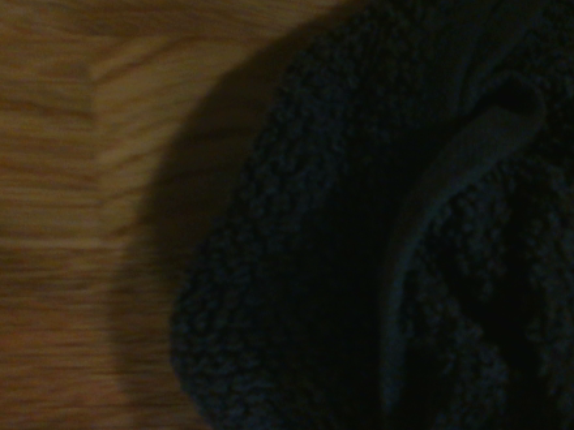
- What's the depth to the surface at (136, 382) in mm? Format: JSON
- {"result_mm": 184}
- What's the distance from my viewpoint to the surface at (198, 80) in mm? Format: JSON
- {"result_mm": 189}
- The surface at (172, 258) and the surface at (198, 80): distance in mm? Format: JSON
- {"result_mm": 43}
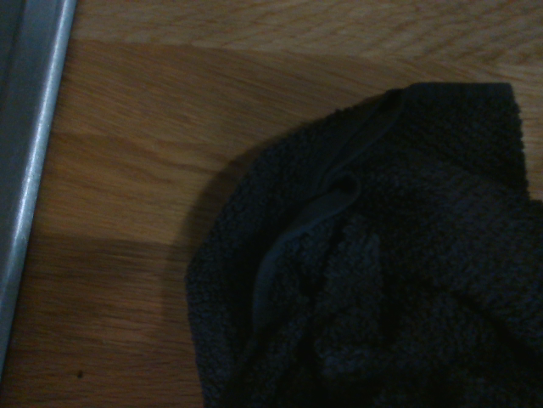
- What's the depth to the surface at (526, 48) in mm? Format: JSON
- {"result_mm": 249}
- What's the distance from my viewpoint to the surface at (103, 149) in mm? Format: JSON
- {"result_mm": 254}
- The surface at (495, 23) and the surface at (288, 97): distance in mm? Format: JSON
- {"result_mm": 106}
